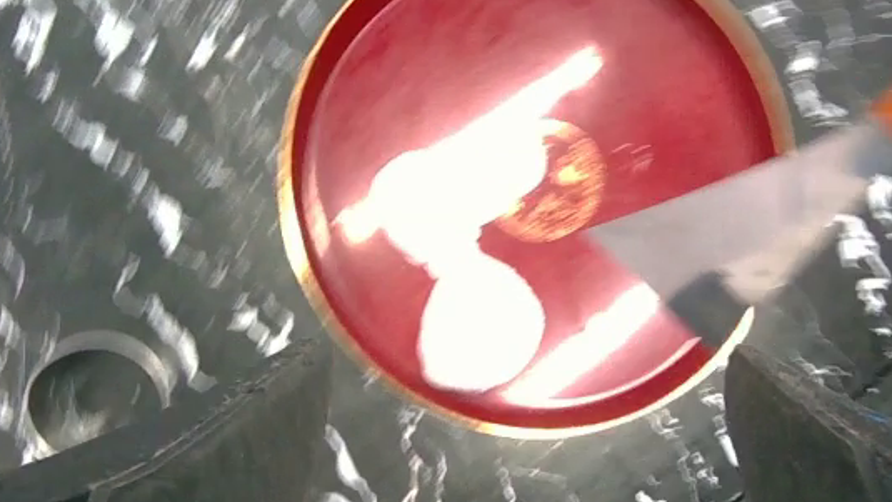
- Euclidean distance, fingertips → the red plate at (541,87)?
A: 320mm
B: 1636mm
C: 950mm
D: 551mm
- A
